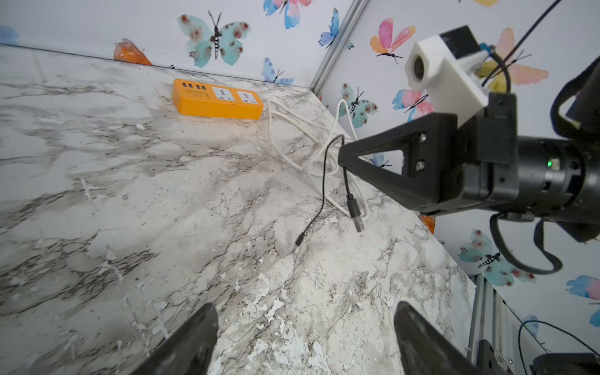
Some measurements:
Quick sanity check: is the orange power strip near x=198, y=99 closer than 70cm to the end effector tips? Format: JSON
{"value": true}
